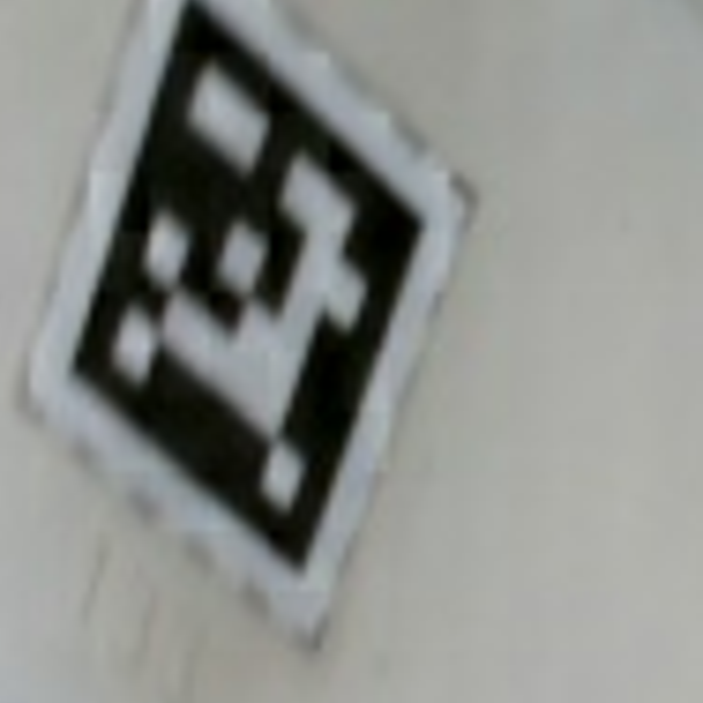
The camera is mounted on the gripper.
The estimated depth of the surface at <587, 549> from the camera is 93 mm.
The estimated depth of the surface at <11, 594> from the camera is 97 mm.
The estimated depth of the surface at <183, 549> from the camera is 95 mm.
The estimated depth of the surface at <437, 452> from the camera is 93 mm.
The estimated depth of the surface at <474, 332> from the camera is 90 mm.
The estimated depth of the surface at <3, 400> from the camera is 94 mm.
